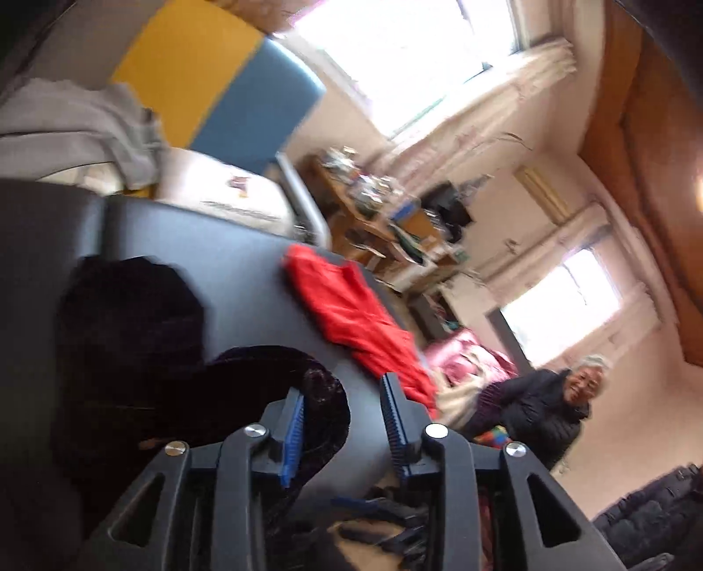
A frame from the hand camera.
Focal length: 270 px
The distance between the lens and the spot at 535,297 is 249 centimeters.
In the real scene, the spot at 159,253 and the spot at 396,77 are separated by 161 centimeters, point to point.
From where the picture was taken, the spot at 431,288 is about 294 centimeters away.
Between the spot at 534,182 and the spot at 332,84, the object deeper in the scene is the spot at 534,182.
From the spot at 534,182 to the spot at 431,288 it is 187 centimeters.
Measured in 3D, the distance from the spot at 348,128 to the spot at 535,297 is 257 centimeters.
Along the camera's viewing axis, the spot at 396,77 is 115 centimeters out.
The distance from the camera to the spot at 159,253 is 33 centimeters.
